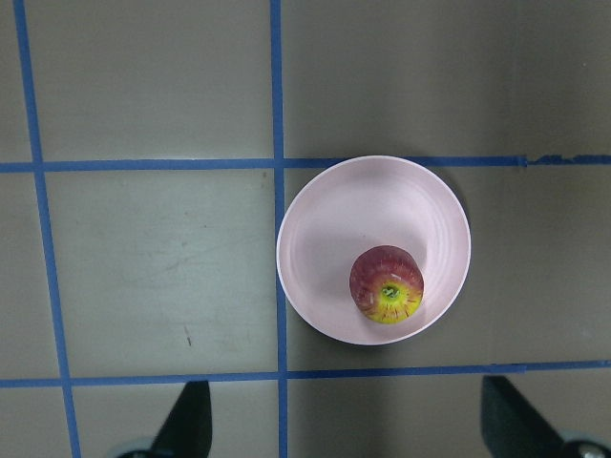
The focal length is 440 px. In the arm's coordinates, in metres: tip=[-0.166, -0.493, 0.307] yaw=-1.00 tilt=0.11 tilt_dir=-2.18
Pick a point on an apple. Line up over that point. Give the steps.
Apple: at (387, 281)
Going straight down, the gripper lands at: (308, 225)
Gap right in the image ≈ 0.071 m
Gap up in the image ≈ -0.042 m
Image right, in the arm's axes = (cos(yaw), sin(yaw)) = (cos(-1.00), sin(-1.00)) = (0.540, -0.841)
Image up, in the arm's axes = (-sin(yaw), cos(yaw)) = (0.841, 0.540)
Move = gap right × image right + gap up × image up = 0.071 × (0.540, -0.841) + (-0.042) × (0.841, 0.540) = (0.003, -0.082) m
New position = tip + move = (-0.166, -0.493) + (0.003, -0.082) = (-0.163, -0.575) m
Distance to move = √(0.003² + (-0.082)²) = 0.082 m
Lined up already (within 0.02 m)? 0.082 ≥ 0.02, so no
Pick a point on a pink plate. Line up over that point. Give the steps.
Pink plate: at (368, 202)
Going straight down, the gripper lands at: (308, 225)
Gap right in the image ≈ 0.064 m
Gap up in the image ≈ 0.023 m
Image right, in the arm's axes = (cos(yaw), sin(yaw)) = (cos(-1.00), sin(-1.00)) = (0.540, -0.841)
Image up, in the arm's axes = (-sin(yaw), cos(yaw)) = (0.841, 0.540)
Move = gap right × image right + gap up × image up = 0.064 × (0.540, -0.841) + 0.023 × (0.841, 0.540) = (0.054, -0.041) m
New position = tip + move = (-0.166, -0.493) + (0.054, -0.041) = (-0.112, -0.534) m
Distance to move = √(0.054² + (-0.041)²) = 0.068 m
Lined up already (within 0.02 m)? 0.068 ≥ 0.02, so no
